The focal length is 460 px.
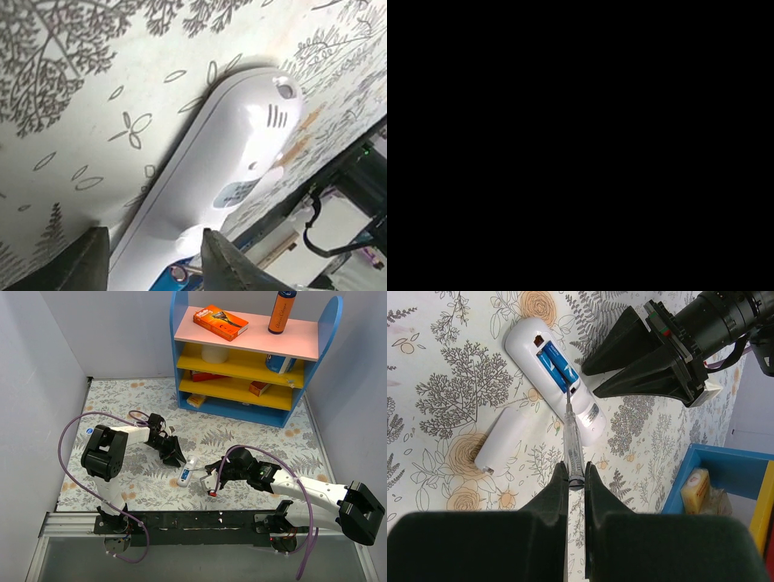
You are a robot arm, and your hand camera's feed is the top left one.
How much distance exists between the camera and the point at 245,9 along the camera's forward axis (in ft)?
0.383

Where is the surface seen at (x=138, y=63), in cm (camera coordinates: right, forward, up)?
(-1.2, 9.8, 1.7)

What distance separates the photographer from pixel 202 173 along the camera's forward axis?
0.141 meters

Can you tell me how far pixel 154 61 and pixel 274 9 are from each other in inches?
1.77

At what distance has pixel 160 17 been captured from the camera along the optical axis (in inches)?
3.64

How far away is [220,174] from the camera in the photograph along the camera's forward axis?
140 mm

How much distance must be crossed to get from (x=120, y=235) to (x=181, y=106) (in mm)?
60

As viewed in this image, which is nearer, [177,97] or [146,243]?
[177,97]

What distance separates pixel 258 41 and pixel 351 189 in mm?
423

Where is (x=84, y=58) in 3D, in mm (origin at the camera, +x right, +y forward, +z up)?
(-20, 84, 16)

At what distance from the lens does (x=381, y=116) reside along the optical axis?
519mm

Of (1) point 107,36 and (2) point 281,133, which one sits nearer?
(1) point 107,36

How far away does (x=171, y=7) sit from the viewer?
93mm

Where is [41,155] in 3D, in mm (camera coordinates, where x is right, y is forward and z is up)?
(-32, 94, -2)

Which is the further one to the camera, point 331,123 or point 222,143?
point 331,123

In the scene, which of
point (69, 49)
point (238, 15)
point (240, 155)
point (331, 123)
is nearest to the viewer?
point (69, 49)

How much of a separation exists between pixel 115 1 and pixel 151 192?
0.082 meters

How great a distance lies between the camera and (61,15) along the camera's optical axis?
0.238ft

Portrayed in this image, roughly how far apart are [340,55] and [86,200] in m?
0.142

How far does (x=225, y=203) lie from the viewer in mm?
151

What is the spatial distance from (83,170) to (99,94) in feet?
0.081

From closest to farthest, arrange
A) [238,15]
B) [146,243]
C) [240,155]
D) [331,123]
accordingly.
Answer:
[238,15], [240,155], [146,243], [331,123]

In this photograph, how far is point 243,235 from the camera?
0.399 metres
